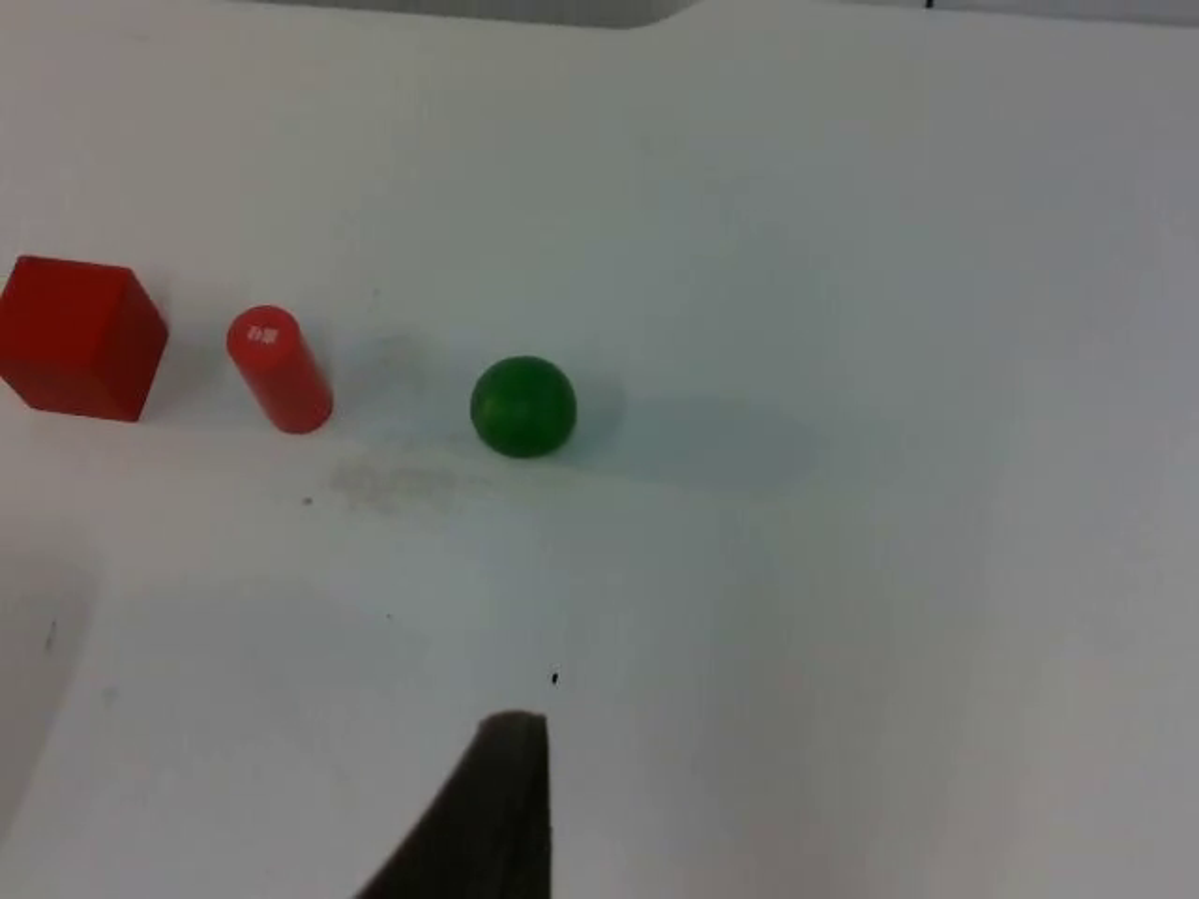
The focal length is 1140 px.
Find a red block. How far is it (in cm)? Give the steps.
Pixel: (81, 326)
Endpoints: (71, 412), (90, 265)
Span in the image = sqrt((90 - 71)^2 + (412 - 265)^2) = 148 px
Actual span: about 6.5 cm
Distance from the camera = focal length * actual span / span in the image = 1140 * 6.5 / 148 = 50.1 cm
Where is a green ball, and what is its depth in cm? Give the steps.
Pixel: (521, 401)
Endpoints: (471, 407), (576, 407)
Span in the image = 576 - 471 = 105 px
Actual span: about 4.3 cm
Distance from the camera = focal length * actual span / span in the image = 1140 * 4.3 / 105 = 46.7 cm
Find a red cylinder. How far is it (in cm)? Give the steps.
Pixel: (268, 351)
Endpoints: (249, 386), (311, 355)
Span in the image = sqrt((311 - 249)^2 + (386 - 355)^2) = 69 px
Actual span: about 2.7 cm
Distance from the camera = focal length * actual span / span in the image = 1140 * 2.7 / 69 = 44.6 cm
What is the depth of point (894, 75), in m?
0.585
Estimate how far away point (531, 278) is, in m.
0.535
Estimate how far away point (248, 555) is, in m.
0.476
